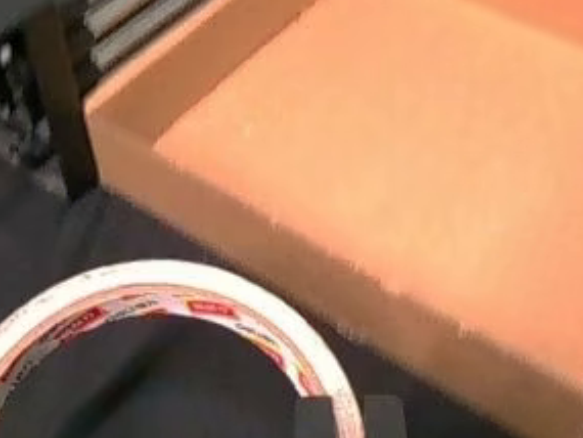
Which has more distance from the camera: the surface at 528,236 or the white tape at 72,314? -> surface at 528,236
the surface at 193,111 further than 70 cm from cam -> No.
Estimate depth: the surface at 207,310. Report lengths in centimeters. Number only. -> 20.0
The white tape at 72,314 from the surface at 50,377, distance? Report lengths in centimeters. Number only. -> 7.8
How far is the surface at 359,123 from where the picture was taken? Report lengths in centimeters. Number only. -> 33.4
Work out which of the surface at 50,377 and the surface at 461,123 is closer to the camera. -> surface at 50,377
